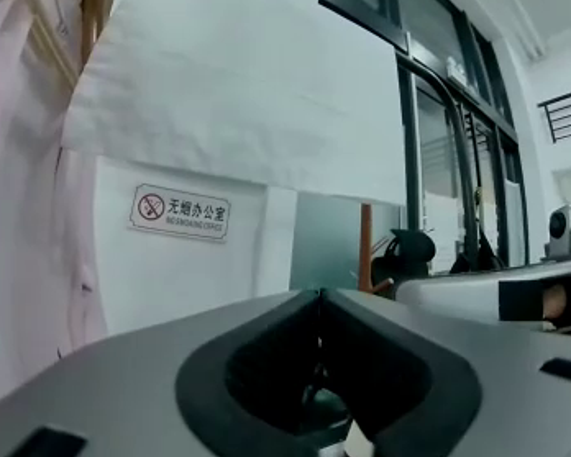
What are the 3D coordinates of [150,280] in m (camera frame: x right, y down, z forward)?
(-0.330, 0.138, 0.596)

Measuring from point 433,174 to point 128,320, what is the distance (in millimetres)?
1880

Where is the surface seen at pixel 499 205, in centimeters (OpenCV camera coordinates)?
(231.5, -13.5, 214.3)

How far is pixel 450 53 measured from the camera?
2.08 m

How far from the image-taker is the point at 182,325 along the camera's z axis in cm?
8.1

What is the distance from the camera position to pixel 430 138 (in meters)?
1.60

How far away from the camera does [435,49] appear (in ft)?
6.26

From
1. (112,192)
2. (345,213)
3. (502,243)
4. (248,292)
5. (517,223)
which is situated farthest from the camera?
(517,223)

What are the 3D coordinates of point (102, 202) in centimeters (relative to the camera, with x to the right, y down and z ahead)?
(-44.2, -4.3, 54.3)

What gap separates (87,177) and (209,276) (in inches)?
14.80

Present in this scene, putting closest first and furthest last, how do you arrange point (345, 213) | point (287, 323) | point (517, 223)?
point (287, 323), point (345, 213), point (517, 223)

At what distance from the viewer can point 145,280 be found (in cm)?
59.1

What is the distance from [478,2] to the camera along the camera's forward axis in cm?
192.6

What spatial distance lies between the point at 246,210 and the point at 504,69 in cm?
471.3

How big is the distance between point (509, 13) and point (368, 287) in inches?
196.59

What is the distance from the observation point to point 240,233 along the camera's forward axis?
682 mm

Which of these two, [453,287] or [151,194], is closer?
[453,287]

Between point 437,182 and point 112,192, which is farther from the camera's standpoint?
point 437,182

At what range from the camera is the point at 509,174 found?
2452mm

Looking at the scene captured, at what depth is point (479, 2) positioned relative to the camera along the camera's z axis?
192.2 cm

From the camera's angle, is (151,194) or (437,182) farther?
(437,182)

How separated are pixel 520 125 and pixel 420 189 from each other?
3062 mm

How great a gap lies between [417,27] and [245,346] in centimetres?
300.9
